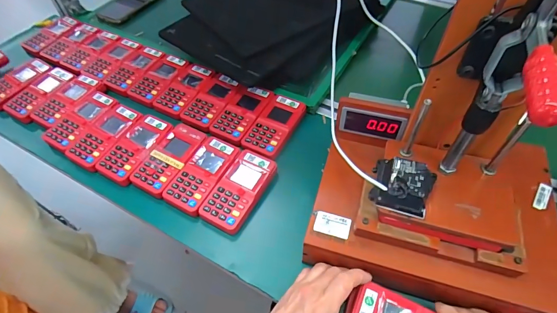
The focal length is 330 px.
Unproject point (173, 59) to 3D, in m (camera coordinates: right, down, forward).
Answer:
(-0.205, -0.188, 0.644)

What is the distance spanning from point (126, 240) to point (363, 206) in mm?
1183

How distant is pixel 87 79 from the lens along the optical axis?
0.611 meters

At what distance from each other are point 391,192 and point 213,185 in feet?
0.819

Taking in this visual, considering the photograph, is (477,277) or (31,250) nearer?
(477,277)

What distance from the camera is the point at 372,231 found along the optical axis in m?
0.355

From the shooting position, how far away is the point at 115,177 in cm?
49.0

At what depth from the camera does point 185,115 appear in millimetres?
561

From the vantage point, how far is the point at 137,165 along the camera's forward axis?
1.630 feet

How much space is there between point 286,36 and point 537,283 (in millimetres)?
504

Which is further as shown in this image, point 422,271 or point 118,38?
point 118,38

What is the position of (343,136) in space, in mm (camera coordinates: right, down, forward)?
(93, -29, 472)

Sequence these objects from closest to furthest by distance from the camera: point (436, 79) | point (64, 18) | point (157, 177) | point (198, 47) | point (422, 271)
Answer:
point (436, 79) < point (422, 271) < point (157, 177) < point (198, 47) < point (64, 18)

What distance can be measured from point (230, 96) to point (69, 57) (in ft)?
1.176

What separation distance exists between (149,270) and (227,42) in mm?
1012

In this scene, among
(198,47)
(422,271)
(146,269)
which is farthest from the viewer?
(146,269)

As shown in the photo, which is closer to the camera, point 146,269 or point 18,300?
point 18,300

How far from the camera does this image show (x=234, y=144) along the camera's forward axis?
52.1cm

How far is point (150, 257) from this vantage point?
1.268m

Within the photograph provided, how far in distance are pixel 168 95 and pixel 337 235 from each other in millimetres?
392

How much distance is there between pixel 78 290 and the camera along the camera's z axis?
2.478 ft

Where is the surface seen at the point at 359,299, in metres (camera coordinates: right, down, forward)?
(0.085, 0.150, 0.349)

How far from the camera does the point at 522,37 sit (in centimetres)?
24.0
